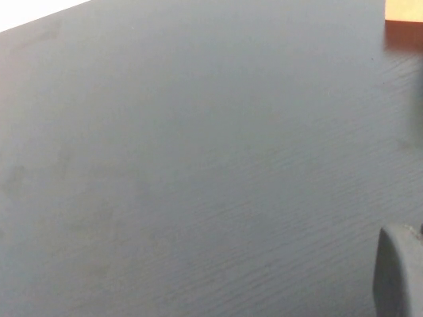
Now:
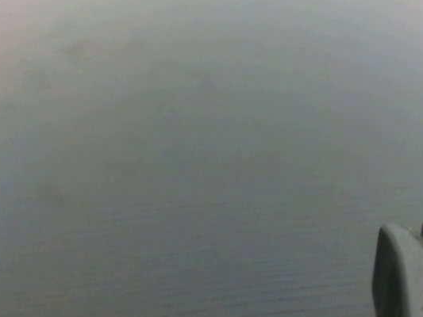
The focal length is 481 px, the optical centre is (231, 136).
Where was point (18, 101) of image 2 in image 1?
out of view
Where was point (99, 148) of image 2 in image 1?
[66, 302]
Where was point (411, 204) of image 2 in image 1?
[336, 275]
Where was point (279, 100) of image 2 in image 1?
[208, 194]
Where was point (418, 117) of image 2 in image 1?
[325, 176]
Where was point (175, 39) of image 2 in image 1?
[99, 149]
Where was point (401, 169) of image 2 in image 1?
[321, 239]
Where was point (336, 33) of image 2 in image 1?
[239, 97]
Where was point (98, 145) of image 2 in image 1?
[64, 299]
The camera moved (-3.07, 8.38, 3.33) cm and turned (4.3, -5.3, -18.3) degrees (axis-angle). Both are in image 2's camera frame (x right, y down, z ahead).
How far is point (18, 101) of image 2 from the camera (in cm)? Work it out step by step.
Match in image 1: out of view, so can't triangulate
Estimated depth ≈ 30.1 cm
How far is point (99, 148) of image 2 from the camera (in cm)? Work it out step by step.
Match in image 1: (66, 302)
Lens distortion: small
Corrected for the turn = (66, 302) rotated by (-4.3, 5.3, 18.3) degrees = (62, 283)
Shift in y = 283 - 148 = 135 px
Pixels from centre = 283 - 136 = 147 px
Depth = (focal length * move down - pixels from centre * move ahead) / shift = (481 * 8.38 - 147 * 3.33) / 135 = (4030.78 - 489.51) / 135 = 3541.27 / 135 = 26.2 cm
